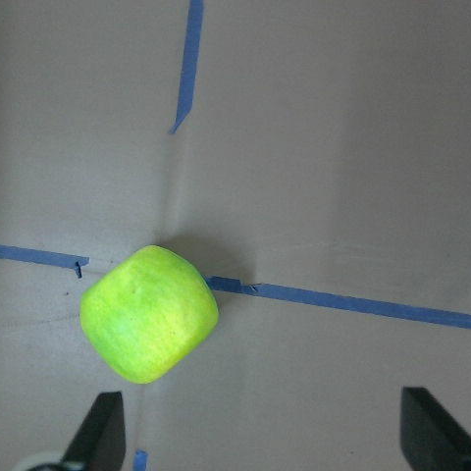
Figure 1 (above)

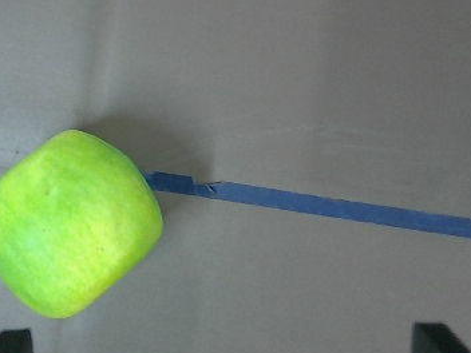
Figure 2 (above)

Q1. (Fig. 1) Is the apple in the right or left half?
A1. left

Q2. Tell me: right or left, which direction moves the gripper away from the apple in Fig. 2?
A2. right

